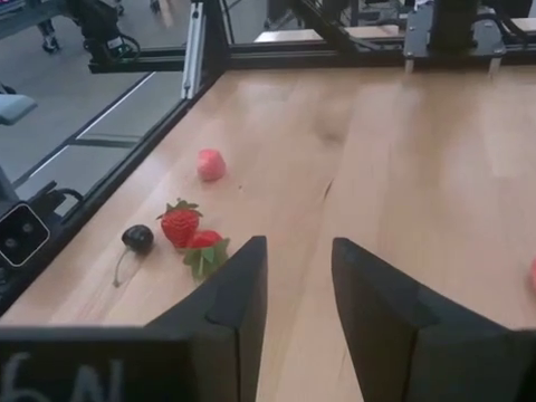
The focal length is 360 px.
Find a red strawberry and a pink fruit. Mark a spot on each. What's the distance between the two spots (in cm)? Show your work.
Red strawberry: at (181, 217), depth ~ 30.7 cm
Pink fruit: at (210, 162), depth ~ 38.3 cm
Gap across the image ~ 5.6 cm
Depth gap = 38.3 - 30.7 = 7.6 cm
Total distance = sqrt(gap across the image**2 + depth gap**2) = sqrt(5.6**2 + 7.6**2) = 9.4 cm
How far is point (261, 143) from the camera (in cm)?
43.2
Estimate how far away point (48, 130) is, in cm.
285.9
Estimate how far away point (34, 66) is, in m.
4.292
